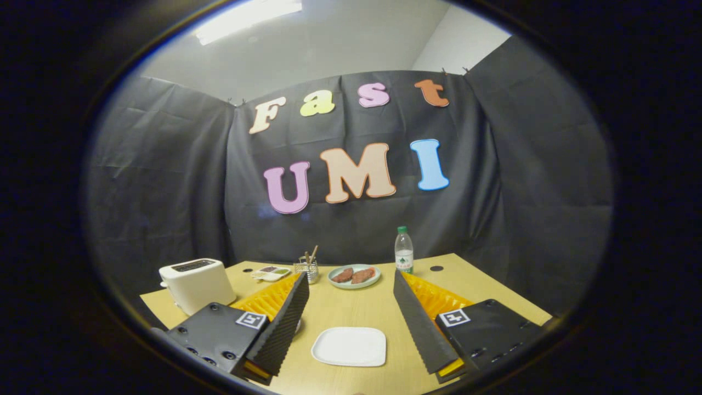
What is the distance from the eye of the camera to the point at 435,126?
88.7cm

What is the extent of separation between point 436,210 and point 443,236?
0.16 metres

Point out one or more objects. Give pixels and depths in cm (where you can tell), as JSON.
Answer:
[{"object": "bare white rectangular plate", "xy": [349, 346]}, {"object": "pale green plate", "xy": [354, 276], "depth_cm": 65.0}, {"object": "water bottle", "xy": [404, 251]}, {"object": "white toaster", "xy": [196, 284]}, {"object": "wire cup", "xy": [308, 269]}, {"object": "small white divided tray", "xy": [272, 275], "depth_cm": 68.7}]

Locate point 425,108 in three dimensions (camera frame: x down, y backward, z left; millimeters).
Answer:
(-676, -894, -421)

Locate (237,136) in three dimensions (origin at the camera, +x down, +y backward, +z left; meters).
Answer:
(-0.560, -0.999, 0.860)

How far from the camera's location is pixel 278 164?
0.99 m

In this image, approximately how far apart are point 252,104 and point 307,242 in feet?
4.16

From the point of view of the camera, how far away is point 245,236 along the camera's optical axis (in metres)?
0.98

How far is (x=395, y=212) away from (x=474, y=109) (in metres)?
0.90

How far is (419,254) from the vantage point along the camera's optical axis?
881mm

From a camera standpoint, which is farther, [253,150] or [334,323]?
[253,150]

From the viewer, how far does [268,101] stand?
39.63 inches

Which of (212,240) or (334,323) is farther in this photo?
(212,240)

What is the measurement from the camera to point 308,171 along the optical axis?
0.97m

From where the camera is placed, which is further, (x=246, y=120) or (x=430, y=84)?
(x=246, y=120)

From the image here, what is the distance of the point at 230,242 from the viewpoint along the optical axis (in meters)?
0.98

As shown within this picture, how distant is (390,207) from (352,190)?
0.739ft

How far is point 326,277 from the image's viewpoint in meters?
0.71
